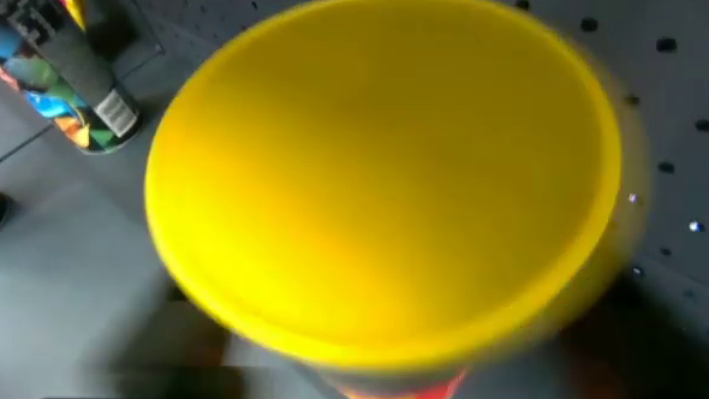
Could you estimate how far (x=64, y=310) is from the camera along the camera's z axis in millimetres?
278

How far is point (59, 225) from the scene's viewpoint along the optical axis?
0.32m

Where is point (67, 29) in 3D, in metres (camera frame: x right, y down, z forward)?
(-0.210, -0.125, 0.291)

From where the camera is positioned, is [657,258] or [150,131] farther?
[150,131]

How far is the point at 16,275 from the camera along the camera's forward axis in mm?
298

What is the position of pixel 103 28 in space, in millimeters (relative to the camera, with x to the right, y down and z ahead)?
(-267, -183, 424)

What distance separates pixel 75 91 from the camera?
1.015 ft

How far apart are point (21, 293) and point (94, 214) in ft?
0.24

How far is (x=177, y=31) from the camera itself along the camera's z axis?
0.40 meters

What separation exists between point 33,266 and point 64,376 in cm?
9.9

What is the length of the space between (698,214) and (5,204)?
1.573 ft

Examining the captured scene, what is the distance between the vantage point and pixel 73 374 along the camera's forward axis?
253mm

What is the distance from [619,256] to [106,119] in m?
0.39

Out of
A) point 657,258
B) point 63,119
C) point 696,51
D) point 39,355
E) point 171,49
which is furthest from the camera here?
point 171,49

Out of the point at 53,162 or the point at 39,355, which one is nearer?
the point at 39,355

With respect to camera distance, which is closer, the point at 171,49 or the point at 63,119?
the point at 63,119

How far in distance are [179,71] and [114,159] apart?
4.62 inches

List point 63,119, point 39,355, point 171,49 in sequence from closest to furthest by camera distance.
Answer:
point 39,355 < point 63,119 < point 171,49

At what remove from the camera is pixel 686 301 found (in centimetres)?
21.5

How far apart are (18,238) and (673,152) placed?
43.5 centimetres

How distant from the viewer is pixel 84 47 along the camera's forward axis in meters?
0.31

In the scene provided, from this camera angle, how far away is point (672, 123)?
0.532 feet

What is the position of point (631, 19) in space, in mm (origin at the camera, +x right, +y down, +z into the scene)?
(105, -68, 148)
